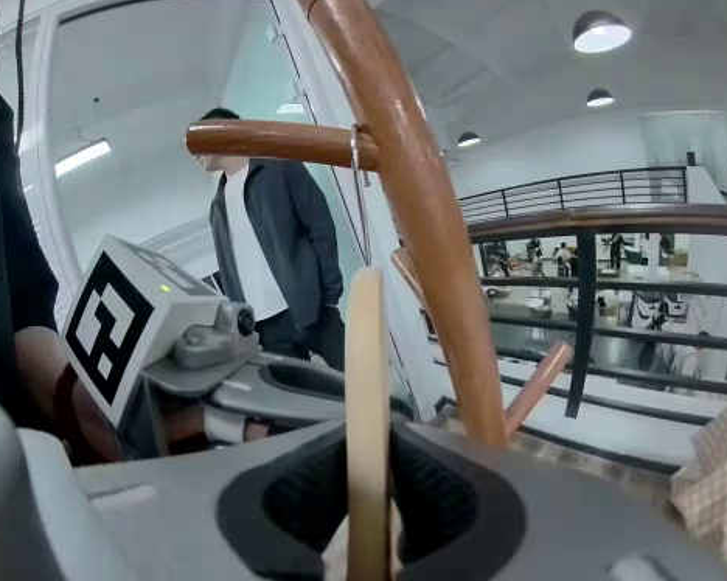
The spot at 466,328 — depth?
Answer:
12.4 cm
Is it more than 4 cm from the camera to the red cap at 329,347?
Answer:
There isn't a red cap in this view.
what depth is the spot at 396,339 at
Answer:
112.8 cm
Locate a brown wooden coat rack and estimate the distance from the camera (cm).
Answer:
415,173, 10.1 cm
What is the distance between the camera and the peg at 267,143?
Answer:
9.3 cm
